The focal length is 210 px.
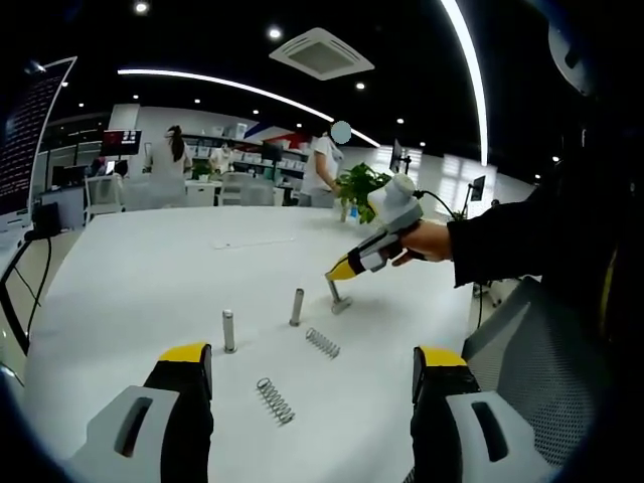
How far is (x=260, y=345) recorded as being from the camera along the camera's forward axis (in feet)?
0.813

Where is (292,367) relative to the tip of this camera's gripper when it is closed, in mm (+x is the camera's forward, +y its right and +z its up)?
(107, -32, -81)

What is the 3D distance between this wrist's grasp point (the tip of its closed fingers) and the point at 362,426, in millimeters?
131

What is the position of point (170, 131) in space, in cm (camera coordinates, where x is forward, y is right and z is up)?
(168.6, -162.9, 131.9)

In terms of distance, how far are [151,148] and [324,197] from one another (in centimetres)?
202.9

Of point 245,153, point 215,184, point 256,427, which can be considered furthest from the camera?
point 245,153

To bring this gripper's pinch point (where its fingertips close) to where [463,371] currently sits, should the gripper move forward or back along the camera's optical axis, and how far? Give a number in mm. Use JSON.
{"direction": "back", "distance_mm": 47}

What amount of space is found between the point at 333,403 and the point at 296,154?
6.714 m

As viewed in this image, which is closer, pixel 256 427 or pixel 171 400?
pixel 171 400

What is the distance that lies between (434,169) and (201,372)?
588.3cm

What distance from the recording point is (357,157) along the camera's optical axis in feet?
19.709

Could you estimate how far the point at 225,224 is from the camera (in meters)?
0.763

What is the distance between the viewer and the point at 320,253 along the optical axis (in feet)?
2.086

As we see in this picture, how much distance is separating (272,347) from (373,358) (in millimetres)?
137

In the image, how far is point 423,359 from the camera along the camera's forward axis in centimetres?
8.6

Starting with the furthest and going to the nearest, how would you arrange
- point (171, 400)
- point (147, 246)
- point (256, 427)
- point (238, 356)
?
point (147, 246) > point (238, 356) > point (256, 427) > point (171, 400)

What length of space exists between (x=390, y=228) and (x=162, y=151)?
8.060 feet

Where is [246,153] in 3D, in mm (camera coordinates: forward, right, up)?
(4888, -1817, 2477)

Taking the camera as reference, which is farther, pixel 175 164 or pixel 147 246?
pixel 175 164

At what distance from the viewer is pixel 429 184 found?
473.6 centimetres

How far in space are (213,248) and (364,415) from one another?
51.1 centimetres

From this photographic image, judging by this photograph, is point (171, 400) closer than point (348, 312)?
Yes

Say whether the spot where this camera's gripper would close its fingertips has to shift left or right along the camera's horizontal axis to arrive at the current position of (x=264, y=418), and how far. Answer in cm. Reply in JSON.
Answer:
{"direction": "left", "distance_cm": 5.3}

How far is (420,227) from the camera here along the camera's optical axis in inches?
11.38

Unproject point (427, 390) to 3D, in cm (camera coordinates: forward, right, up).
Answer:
(6.4, 4.5, -5.8)

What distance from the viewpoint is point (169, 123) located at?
366.4 centimetres

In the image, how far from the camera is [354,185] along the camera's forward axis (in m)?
0.917
